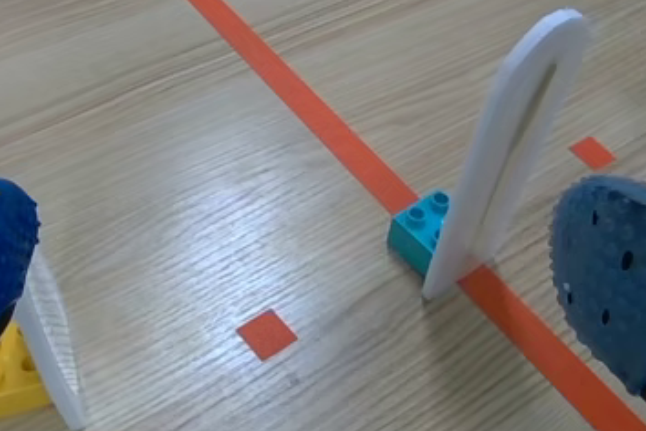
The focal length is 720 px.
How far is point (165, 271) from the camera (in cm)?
34.1
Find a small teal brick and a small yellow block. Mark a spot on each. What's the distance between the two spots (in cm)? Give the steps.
Small teal brick: pixel (416, 229), depth ≈ 33.6 cm
Small yellow block: pixel (6, 386), depth ≈ 28.3 cm
Difference in the image plane ≈ 18.4 cm
Depth difference = 33.6 − 28.3 = 5.3 cm
Straight-line distance = √(difference in the image plane² + depth difference²) = √(18.4² + 5.3²) = 19.1 cm
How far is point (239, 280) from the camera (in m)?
0.34
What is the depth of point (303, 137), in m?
0.40
